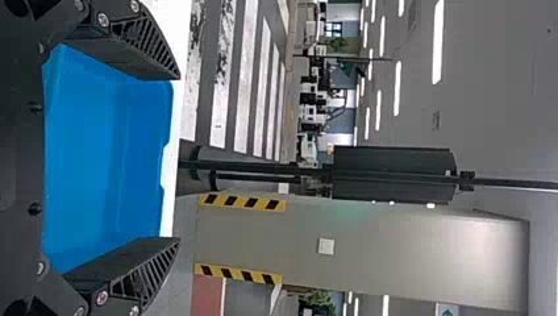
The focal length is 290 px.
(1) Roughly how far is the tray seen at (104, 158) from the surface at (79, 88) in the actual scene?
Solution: 0.12 m
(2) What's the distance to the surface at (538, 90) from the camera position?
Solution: 2.22 m
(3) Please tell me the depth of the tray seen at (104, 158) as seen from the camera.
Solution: 0.48 m
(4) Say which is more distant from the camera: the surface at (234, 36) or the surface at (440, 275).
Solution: the surface at (234, 36)
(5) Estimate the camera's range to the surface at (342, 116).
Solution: 8.90 m
